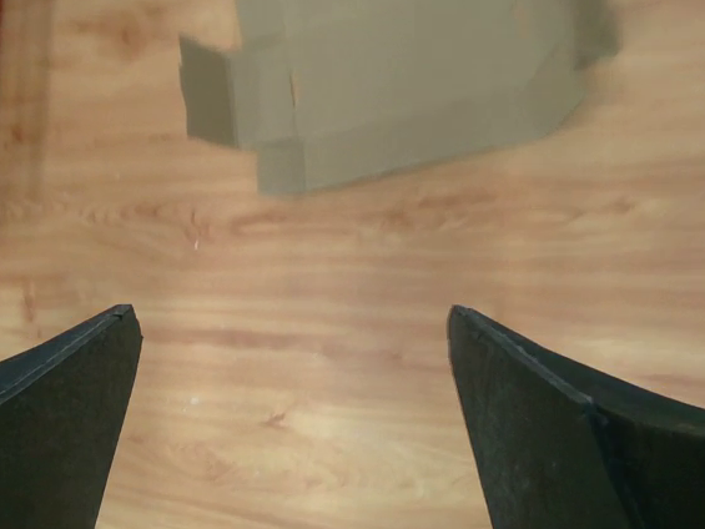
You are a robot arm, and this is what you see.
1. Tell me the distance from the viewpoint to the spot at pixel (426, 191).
404 millimeters
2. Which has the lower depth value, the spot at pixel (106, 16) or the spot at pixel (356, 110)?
The spot at pixel (356, 110)
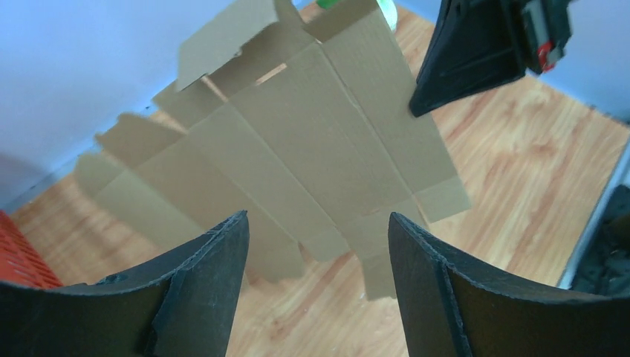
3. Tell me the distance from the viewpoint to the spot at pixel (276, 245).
371 millimeters
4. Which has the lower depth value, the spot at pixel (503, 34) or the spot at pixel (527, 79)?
The spot at pixel (503, 34)
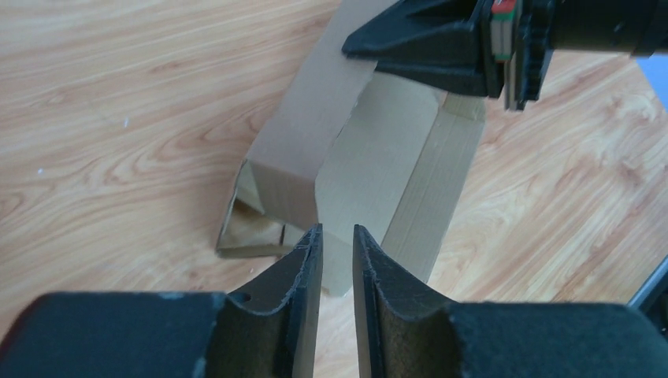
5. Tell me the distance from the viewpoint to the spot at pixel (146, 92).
272 millimeters
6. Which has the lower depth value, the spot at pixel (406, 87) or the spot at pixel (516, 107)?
The spot at pixel (516, 107)
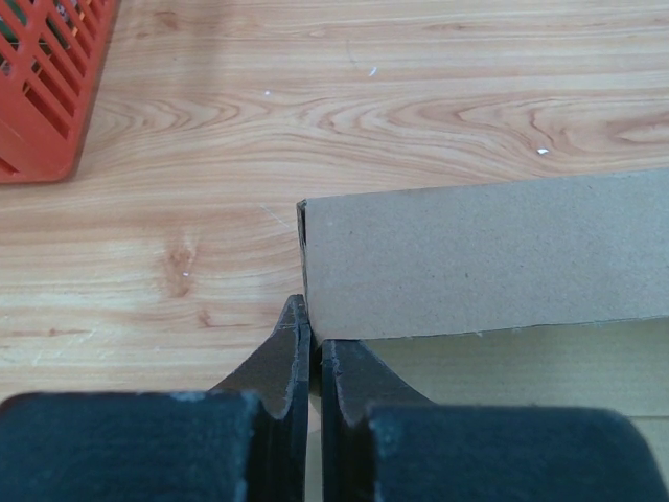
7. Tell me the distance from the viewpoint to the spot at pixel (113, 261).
228 millimeters
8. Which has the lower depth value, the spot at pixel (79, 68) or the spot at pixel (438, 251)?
The spot at pixel (438, 251)
